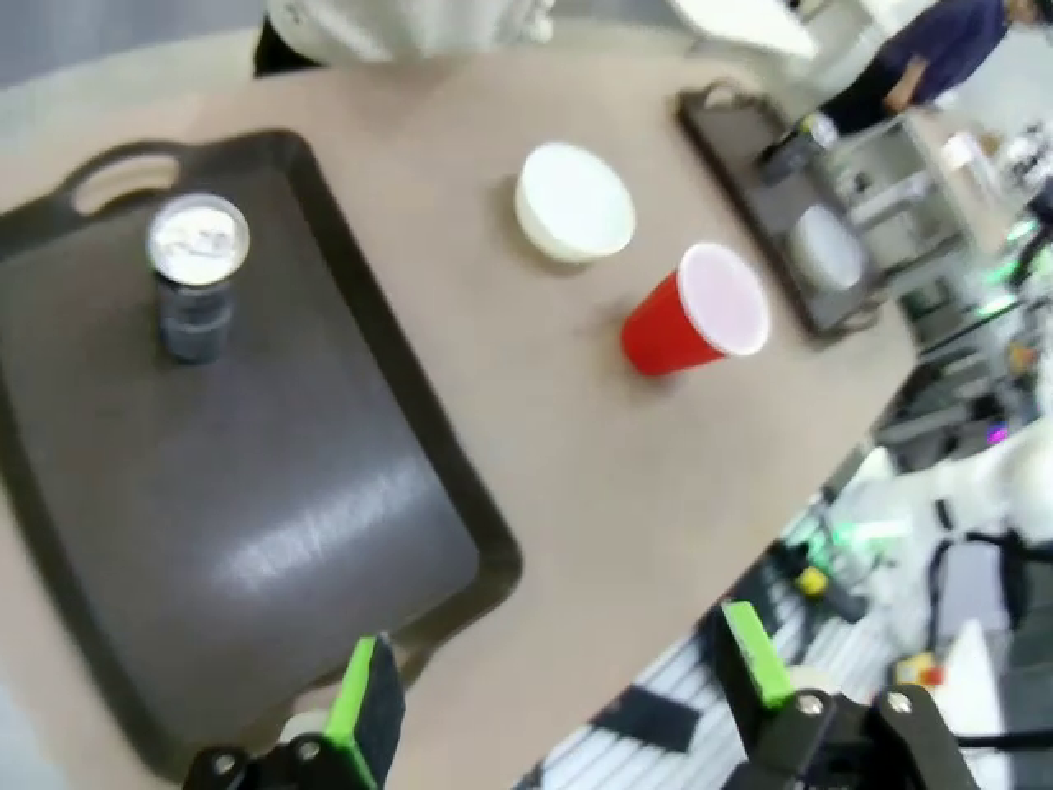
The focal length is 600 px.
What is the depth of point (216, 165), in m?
0.384
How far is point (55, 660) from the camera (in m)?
0.255
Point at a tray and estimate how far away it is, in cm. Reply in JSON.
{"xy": [232, 517], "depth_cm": 34.4}
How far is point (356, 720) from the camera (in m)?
0.097
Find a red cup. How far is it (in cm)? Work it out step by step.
Pixel: (708, 313)
Edge pixels: (658, 286), (737, 356)
Size in pixels = sqrt((737 - 658)**2 + (356 - 286)**2) = 106 px
Actual size ~ 8.4 cm
Distance from the camera = focal length * actual size / size in pixels = 600 * 8.4 / 106 = 47.5 cm
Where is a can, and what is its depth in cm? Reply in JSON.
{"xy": [199, 231], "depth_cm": 26.1}
